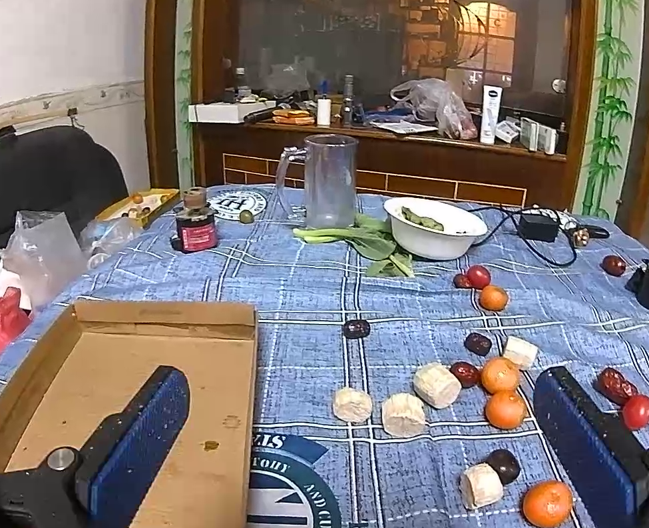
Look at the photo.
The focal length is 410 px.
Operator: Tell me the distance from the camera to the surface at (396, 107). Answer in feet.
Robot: The camera is 4.0 feet from the surface at (396, 107).
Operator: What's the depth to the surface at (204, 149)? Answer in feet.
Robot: The camera is 4.5 feet from the surface at (204, 149).
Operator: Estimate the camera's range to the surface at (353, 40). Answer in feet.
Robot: 3.9 feet from the camera.
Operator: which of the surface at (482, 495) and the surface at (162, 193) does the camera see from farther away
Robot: The surface at (162, 193), it's more distant.
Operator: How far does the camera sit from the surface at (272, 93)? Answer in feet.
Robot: I'd estimate 4.6 feet.
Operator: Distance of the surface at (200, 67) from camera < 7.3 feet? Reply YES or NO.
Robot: YES
